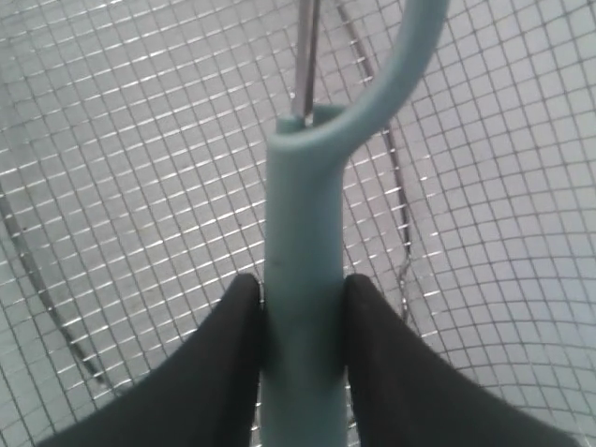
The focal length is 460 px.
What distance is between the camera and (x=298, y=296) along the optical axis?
0.101 meters

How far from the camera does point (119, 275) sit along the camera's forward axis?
24.3 cm

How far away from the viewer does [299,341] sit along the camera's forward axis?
4.00 inches

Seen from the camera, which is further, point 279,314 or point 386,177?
point 386,177

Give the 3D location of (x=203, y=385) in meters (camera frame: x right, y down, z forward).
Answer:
(-0.016, 0.028, 0.081)

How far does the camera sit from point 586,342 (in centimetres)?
24.8

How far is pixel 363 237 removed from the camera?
272 millimetres

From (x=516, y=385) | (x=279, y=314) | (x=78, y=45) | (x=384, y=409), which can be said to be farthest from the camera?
(x=516, y=385)

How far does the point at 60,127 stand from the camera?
0.755 feet

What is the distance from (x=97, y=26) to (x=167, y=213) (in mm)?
100

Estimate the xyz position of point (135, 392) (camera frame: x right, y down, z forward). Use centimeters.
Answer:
(-2.7, 2.8, 7.9)

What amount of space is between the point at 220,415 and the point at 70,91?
0.667ft

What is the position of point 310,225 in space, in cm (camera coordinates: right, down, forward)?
(0.3, 0.0, 10.4)

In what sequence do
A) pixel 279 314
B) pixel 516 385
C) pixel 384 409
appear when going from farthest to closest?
1. pixel 516 385
2. pixel 279 314
3. pixel 384 409

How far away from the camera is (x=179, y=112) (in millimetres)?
250

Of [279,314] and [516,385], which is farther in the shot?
[516,385]

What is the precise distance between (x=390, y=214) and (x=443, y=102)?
0.070 metres

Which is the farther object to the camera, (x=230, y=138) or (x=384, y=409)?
(x=230, y=138)

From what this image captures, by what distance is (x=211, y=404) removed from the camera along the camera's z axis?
0.080m

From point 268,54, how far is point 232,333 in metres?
0.191

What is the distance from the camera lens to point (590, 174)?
0.233 m

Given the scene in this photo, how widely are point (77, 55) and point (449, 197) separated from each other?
0.211 metres

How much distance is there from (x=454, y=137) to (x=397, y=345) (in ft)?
0.663
